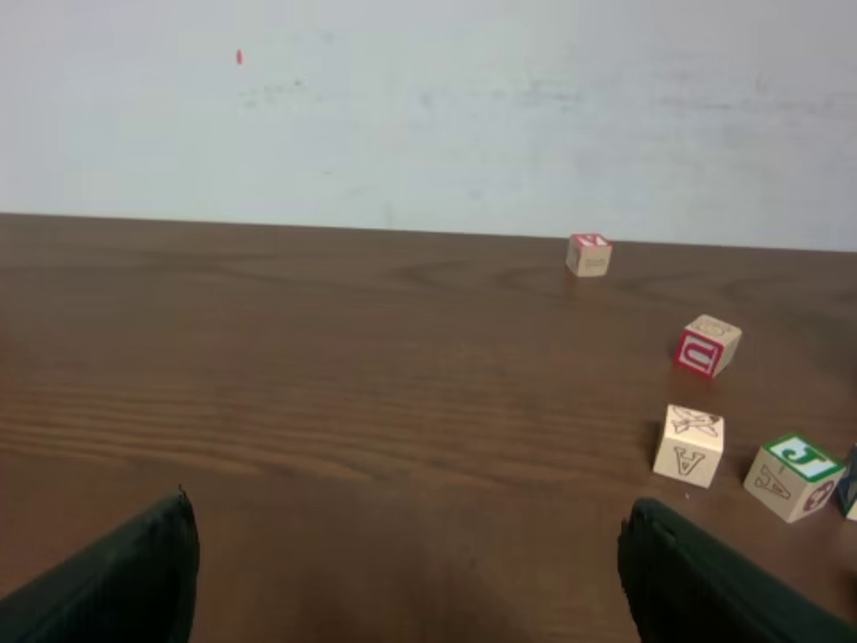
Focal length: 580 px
the red-faced cube at (711, 338) physical width: 34 mm.
the pale block at (690, 449) camera range: 310 mm.
which nearer the green-faced cube at (793, 474) vs the red-faced cube at (711, 338): The green-faced cube.
the green-faced cube at (793, 474) ↔ the pale block at (690, 449) distance: 49 mm.
